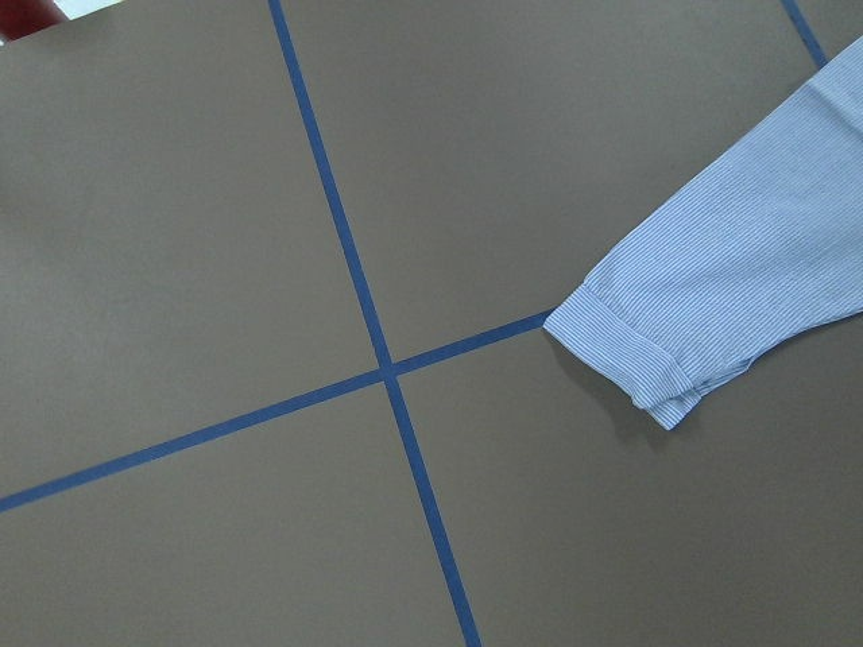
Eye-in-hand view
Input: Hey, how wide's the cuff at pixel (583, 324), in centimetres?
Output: 3.9 centimetres
